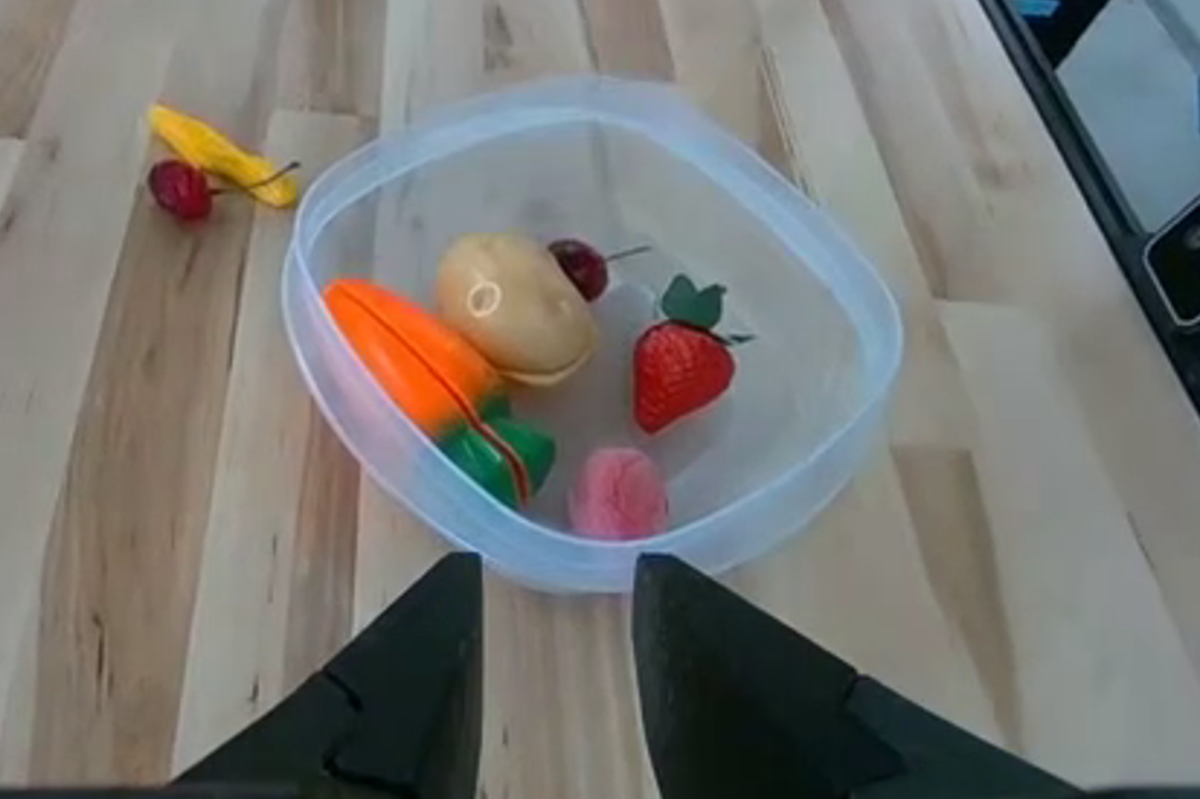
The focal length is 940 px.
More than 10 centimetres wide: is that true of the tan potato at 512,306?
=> no
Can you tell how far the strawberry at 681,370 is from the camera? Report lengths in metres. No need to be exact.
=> 0.29 metres, roughly.
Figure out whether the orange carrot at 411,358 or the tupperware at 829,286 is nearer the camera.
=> The closer one is the orange carrot.
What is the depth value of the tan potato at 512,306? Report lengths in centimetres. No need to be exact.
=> Roughly 28 centimetres.
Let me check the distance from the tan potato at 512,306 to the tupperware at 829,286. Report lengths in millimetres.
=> Somewhere around 137 millimetres.
